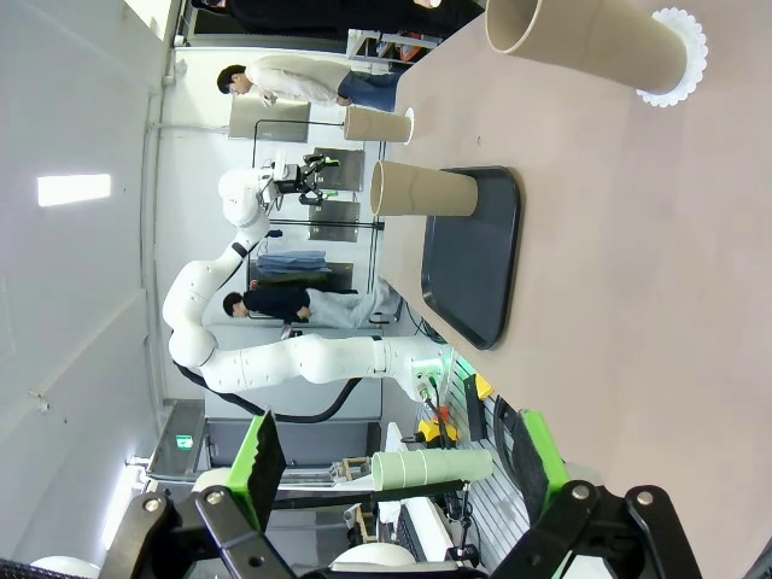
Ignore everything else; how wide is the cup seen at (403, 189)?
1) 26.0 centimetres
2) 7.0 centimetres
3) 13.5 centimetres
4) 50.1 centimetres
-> 2
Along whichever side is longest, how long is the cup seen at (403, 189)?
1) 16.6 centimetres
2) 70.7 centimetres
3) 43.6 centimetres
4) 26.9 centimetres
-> 1
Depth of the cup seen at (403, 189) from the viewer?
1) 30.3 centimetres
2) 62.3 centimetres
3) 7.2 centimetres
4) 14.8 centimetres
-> 2
